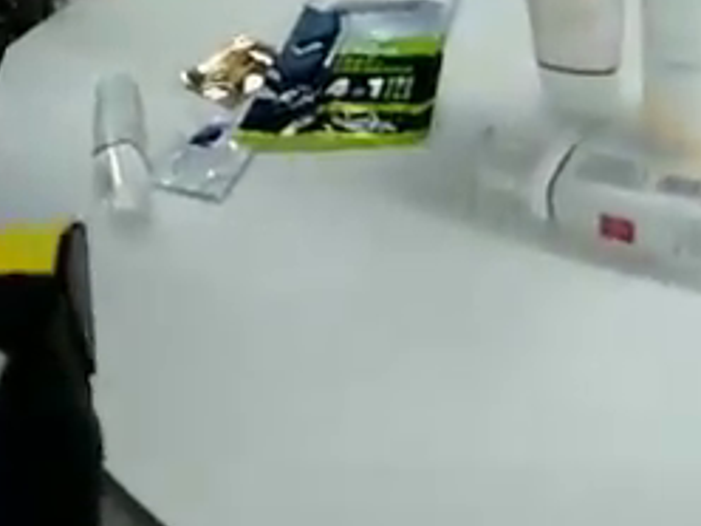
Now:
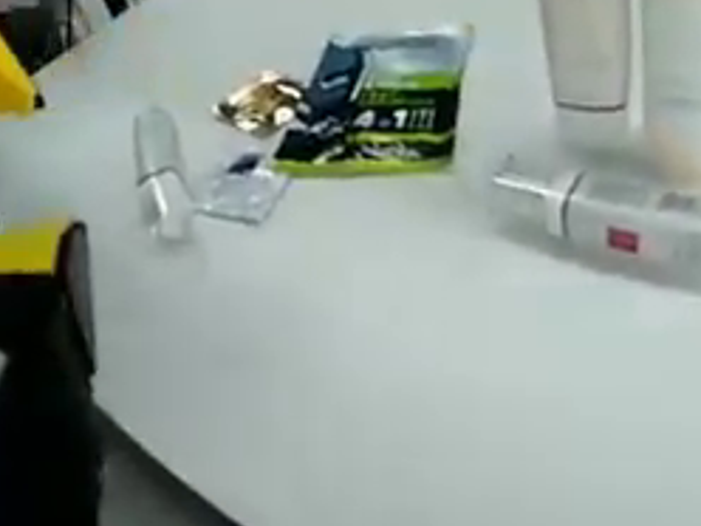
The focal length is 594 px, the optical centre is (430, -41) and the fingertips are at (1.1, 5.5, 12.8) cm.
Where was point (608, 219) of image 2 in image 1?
[600, 205]
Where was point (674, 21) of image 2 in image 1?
out of view
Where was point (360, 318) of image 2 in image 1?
[320, 308]
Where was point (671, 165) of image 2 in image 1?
[665, 137]
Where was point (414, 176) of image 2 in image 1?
[388, 150]
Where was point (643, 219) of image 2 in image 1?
[638, 204]
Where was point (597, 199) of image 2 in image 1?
[588, 180]
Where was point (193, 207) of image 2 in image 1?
[151, 181]
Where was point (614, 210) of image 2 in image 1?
[607, 194]
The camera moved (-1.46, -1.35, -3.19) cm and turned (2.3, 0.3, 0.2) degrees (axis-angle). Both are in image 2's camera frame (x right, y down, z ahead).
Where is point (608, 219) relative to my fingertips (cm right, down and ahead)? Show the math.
Same point in image 1: (600, 205)
Lens distortion: too large to triangulate
Estimated depth ≈ 23.4 cm
Right of the camera ≈ 7.8 cm
Down from the camera ≈ 11.4 cm
From the fingertips = (right, down, depth) - fingertips = (7.8, 11.4, 23.4) - (1.1, 5.5, 12.8) = (6.7, 5.9, 10.6) cm
Between the fingers? no
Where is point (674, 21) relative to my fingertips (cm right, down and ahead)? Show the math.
Same point in image 1: out of view, so can't triangulate
Estimated depth ≈ 23.9 cm
Right of the camera ≈ 10.5 cm
Down from the camera ≈ 2.6 cm
From the fingertips = (right, down, depth) - fingertips = (10.5, 2.6, 23.9) - (1.1, 5.5, 12.8) = (9.4, -2.9, 11.1) cm
Between the fingers? no
